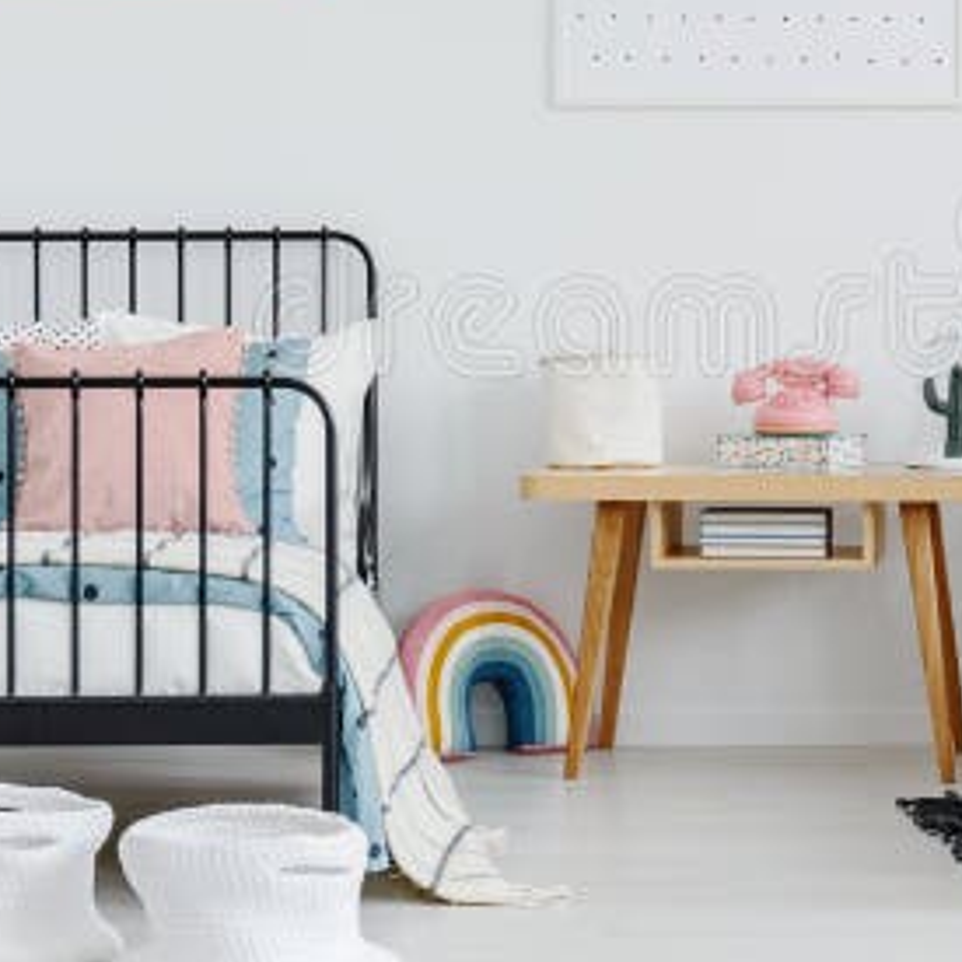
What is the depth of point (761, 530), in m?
4.637
